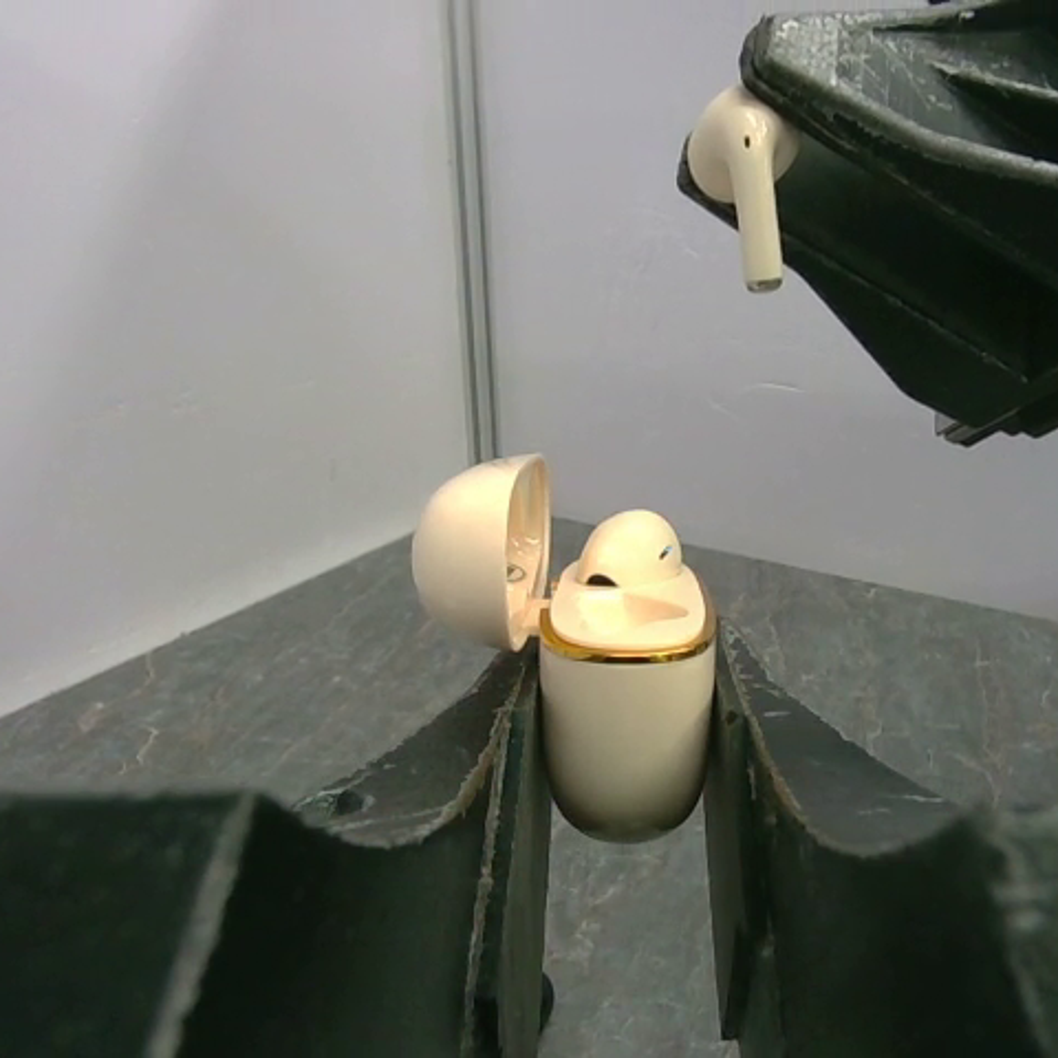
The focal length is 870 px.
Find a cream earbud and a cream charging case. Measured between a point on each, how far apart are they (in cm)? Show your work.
Cream earbud: pixel (635, 549), depth ≈ 12.2 cm
Cream charging case: pixel (624, 649), depth ≈ 10.6 cm
Offset in the image plane ≈ 1.2 cm
Depth offset = 12.2 − 10.6 = 1.6 cm
Distance = √(offset in the image plane² + depth offset²) = √(1.2² + 1.6²) = 2.0 cm
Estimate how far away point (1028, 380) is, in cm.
16.3
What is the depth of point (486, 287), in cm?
97.2
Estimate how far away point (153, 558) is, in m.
0.708
